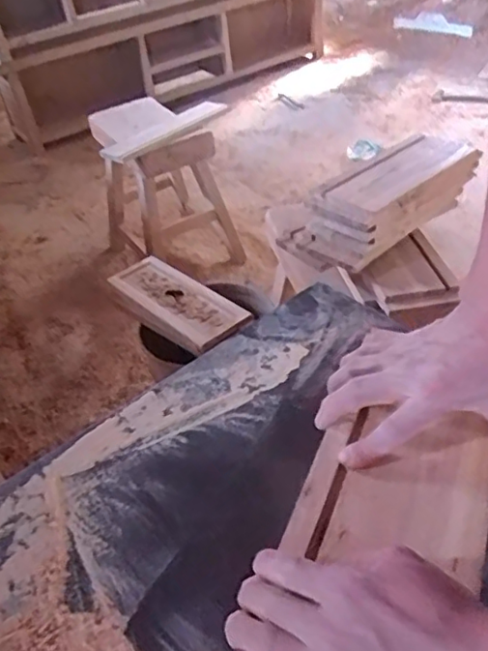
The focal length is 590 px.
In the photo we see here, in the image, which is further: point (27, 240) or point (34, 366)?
point (27, 240)

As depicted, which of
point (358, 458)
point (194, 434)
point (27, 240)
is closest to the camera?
point (358, 458)

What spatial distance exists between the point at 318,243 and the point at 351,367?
1.885 ft

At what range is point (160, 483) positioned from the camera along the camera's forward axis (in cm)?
49.2

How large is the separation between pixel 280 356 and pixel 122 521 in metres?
0.22

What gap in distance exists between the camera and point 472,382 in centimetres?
41.7

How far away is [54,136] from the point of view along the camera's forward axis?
264.2 cm

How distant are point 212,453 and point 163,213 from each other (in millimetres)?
1728

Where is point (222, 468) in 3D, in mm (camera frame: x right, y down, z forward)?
(-18, 120, 497)

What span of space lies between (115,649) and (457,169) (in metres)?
0.96

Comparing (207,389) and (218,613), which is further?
(207,389)

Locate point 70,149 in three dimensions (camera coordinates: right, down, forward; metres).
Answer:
(-0.782, -0.791, 2.674)

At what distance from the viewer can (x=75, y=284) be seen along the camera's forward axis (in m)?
2.01

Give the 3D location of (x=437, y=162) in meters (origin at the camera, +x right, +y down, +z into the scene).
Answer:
(0.344, -0.290, 1.045)

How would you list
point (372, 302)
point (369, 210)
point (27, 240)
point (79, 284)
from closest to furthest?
1. point (369, 210)
2. point (372, 302)
3. point (79, 284)
4. point (27, 240)

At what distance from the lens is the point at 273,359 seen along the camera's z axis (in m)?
0.58

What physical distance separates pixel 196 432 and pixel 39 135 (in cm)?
241.8

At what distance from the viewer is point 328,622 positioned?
32.0cm

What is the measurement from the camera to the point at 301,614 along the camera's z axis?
1.091 ft

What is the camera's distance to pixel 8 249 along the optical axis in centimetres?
225.9

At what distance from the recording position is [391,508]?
0.42 metres

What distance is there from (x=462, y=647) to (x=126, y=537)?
10.24 inches

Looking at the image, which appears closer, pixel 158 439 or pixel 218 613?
pixel 218 613
